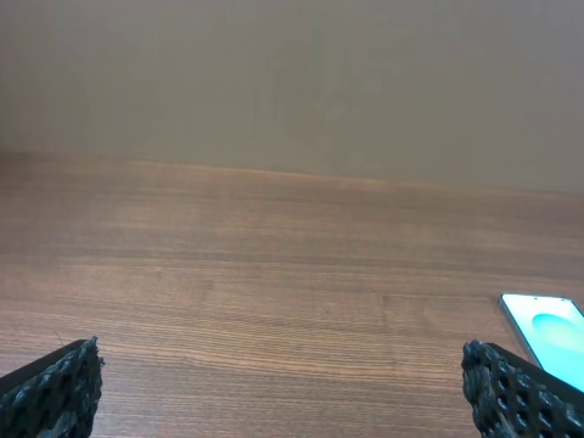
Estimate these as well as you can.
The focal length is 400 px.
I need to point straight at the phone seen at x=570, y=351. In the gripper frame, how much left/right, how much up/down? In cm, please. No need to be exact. Shift 23 cm right and 17 cm down.
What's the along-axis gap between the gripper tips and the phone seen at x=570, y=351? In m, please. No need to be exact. About 0.17 m along the axis.
